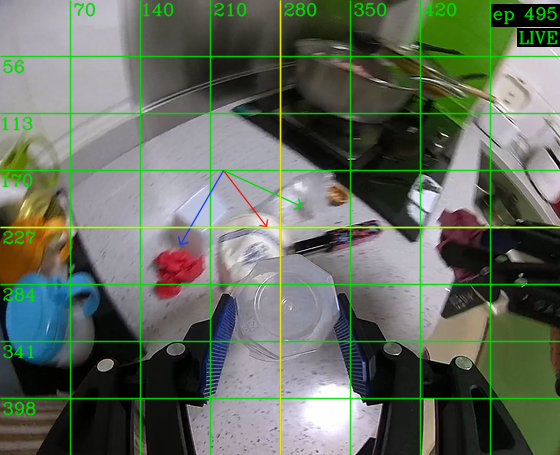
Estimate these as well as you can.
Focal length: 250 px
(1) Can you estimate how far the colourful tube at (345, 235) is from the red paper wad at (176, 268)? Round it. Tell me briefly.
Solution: My estimate is 20 cm.
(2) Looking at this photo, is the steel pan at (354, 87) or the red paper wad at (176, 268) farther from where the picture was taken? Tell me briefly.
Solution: I'd go with the steel pan.
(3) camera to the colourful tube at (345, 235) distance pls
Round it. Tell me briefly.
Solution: Close to 30 cm.
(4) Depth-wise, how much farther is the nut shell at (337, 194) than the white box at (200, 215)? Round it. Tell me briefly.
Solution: Something like 13 cm.
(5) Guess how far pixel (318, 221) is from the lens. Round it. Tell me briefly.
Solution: 34 cm, roughly.
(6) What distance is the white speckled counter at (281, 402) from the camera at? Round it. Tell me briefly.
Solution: That's 20 cm.
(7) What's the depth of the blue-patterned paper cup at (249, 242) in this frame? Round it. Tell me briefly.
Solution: It's about 26 cm away.
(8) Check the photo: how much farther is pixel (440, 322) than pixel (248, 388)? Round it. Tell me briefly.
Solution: Around 88 cm, I think.
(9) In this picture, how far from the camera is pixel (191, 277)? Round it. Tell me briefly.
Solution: It's 25 cm away.
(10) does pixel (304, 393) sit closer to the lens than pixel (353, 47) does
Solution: yes
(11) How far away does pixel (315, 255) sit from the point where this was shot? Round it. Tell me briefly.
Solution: About 31 cm.
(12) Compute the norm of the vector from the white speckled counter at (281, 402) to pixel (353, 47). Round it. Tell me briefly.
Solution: roughly 52 cm
